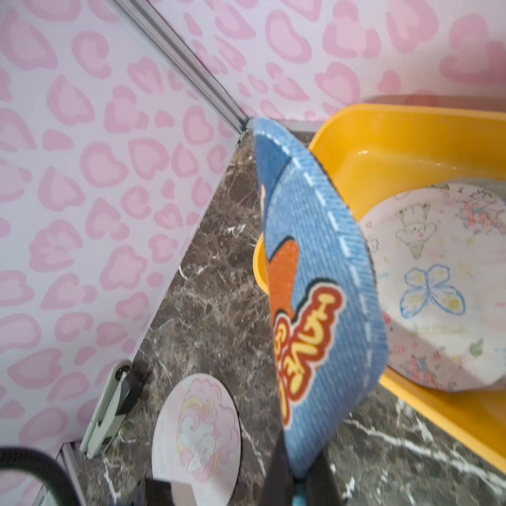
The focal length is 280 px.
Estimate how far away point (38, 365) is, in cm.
50.6
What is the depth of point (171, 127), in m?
0.554
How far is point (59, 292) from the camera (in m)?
0.497
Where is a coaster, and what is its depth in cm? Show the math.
Position in the image: (454, 269)
Endpoints: (435, 188), (476, 388)
Apparent span = √((476 - 435)² + (388 - 188)²) = 204 px
Physical span ≈ 19.6 cm
Depth = focal length · physical span / apparent span = 280 · 19.6 / 204 = 26.9 cm
